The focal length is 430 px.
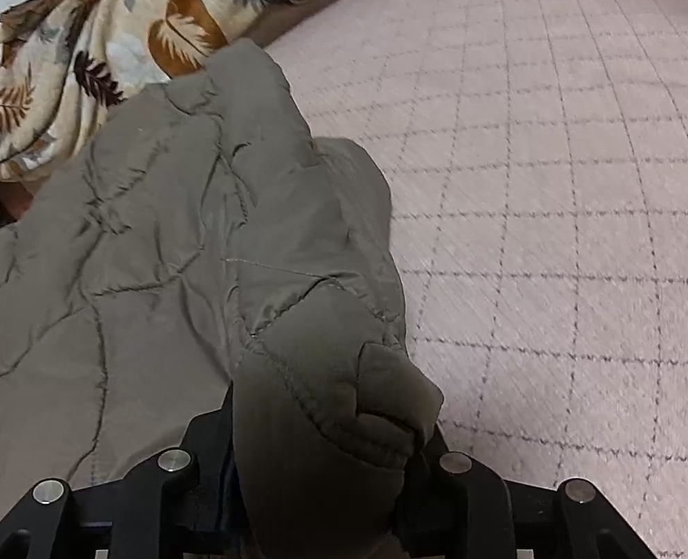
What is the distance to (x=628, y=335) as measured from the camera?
0.446 feet

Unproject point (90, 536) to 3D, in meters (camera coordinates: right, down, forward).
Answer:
(-0.046, 0.049, 0.058)

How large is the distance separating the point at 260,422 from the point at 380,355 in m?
0.03

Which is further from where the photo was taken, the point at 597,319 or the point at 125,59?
the point at 125,59

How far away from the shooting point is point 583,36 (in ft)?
0.76

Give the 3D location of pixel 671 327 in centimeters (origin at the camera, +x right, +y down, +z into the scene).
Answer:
(12.7, 1.9, 12.7)

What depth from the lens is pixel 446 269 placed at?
0.20 metres

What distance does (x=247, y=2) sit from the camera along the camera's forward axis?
450mm

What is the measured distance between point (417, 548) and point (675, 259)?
15.4 centimetres

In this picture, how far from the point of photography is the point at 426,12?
347mm

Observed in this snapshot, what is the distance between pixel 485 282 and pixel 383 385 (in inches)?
4.47

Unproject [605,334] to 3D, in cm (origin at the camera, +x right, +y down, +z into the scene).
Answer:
(10.2, 2.1, 14.2)

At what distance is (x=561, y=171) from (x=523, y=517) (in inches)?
6.86

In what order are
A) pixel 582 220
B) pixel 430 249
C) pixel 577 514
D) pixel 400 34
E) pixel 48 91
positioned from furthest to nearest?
pixel 48 91 → pixel 400 34 → pixel 430 249 → pixel 582 220 → pixel 577 514

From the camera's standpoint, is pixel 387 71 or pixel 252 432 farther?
pixel 387 71

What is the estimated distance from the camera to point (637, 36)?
0.21 metres

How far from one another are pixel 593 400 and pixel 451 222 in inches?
4.44

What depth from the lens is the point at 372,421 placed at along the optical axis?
8.0cm

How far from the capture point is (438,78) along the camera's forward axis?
279 millimetres

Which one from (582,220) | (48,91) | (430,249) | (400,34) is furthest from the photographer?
(48,91)

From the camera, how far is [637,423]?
119 millimetres

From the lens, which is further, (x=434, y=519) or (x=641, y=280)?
(x=641, y=280)

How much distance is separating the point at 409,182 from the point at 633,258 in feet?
0.43
